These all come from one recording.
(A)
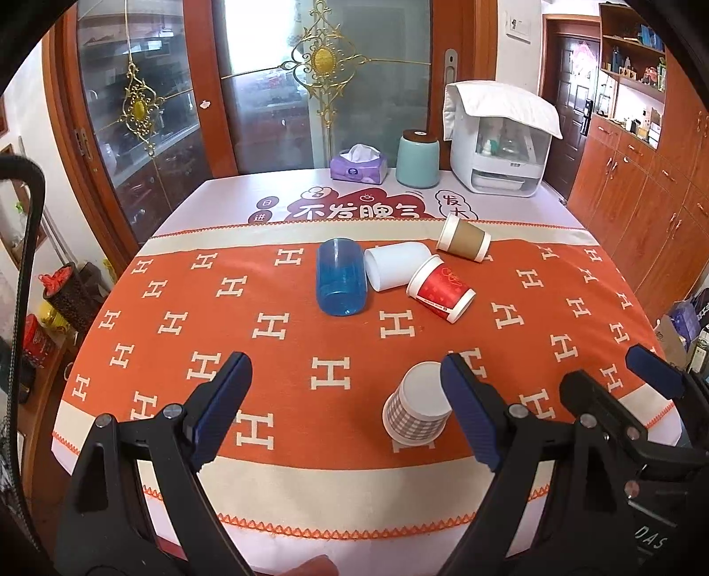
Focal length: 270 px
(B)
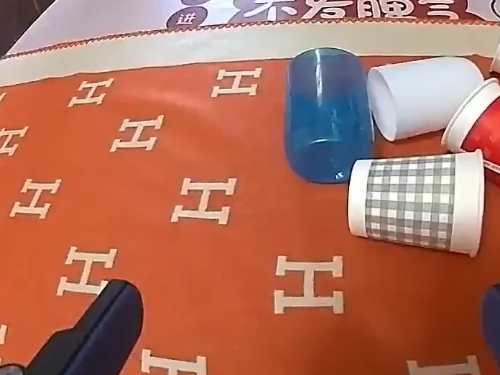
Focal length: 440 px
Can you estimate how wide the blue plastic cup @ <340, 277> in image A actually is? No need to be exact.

7 centimeters.

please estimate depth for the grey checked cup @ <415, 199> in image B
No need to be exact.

28 centimeters.

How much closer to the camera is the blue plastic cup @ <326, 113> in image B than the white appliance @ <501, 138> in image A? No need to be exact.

22 centimeters.

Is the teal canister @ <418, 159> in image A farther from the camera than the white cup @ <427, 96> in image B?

Yes.

